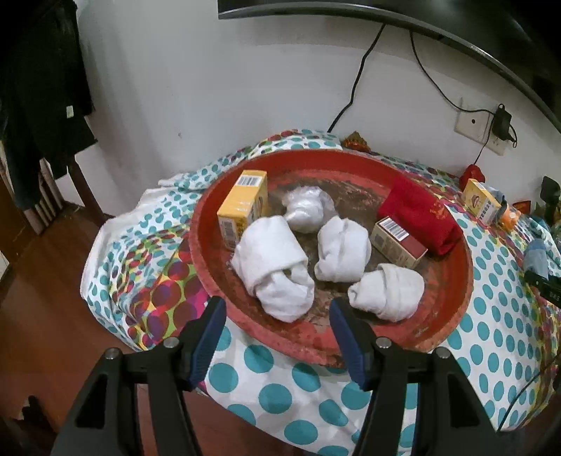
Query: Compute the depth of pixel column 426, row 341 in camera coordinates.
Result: 11.5 cm.
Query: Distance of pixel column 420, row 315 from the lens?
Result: 16.7 cm.
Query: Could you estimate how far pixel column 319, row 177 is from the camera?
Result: 33.5 cm.
